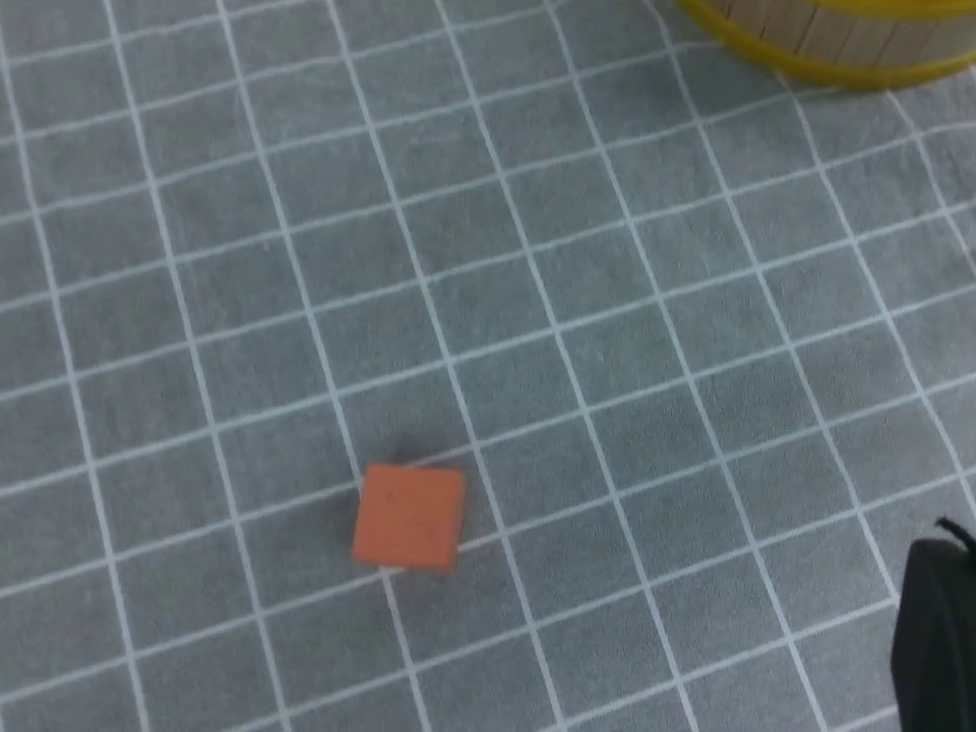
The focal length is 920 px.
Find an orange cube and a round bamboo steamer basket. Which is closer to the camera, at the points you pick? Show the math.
Orange cube: pixel (412, 496), depth ≈ 33.5 cm
Round bamboo steamer basket: pixel (859, 44), depth ≈ 40.6 cm
Compare the depths: 33.5 < 40.6
Closer: orange cube
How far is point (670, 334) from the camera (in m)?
0.40
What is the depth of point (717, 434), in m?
0.39
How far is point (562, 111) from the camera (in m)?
0.43
